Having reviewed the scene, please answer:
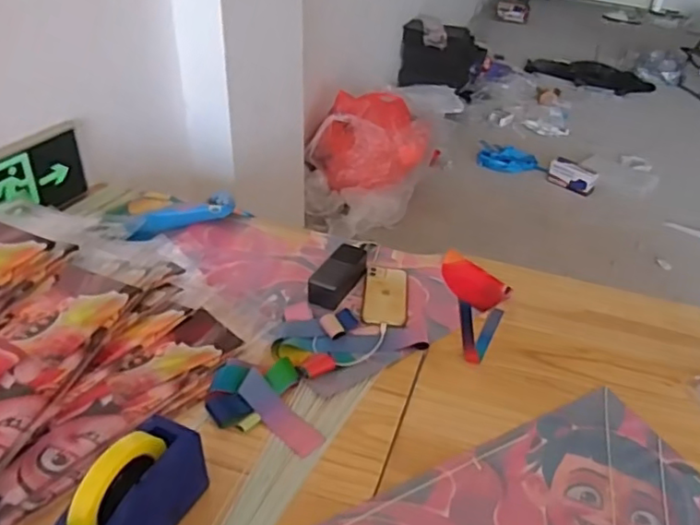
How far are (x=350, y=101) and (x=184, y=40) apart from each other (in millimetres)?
805

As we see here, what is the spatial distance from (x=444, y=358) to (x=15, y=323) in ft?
1.897

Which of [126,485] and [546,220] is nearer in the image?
[126,485]

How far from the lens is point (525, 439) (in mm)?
783

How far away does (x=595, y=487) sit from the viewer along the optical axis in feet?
2.385

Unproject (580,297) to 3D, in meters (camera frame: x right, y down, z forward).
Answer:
(0.436, 0.066, 1.054)

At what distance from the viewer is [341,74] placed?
8.547 feet

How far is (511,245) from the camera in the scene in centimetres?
208.2

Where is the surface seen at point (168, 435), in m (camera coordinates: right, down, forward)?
(-0.192, 0.185, 0.672)

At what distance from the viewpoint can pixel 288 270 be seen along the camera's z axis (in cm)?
107.1

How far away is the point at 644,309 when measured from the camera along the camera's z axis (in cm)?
101.1

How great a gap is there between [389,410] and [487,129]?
2.249 m

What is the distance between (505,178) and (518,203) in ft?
0.769

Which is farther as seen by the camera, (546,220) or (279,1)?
(546,220)

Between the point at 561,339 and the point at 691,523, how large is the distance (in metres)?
0.345

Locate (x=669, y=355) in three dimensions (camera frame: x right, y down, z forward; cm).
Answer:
(52.2, 15.3, 90.2)

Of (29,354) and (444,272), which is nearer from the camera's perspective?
(29,354)

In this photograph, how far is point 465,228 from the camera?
2.124 meters

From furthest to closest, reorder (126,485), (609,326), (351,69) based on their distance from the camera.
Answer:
(351,69) > (609,326) > (126,485)

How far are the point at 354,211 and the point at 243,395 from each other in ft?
4.415

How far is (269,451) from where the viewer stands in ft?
2.518

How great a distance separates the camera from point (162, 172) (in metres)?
1.530

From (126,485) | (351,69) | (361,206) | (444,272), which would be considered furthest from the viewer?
(351,69)
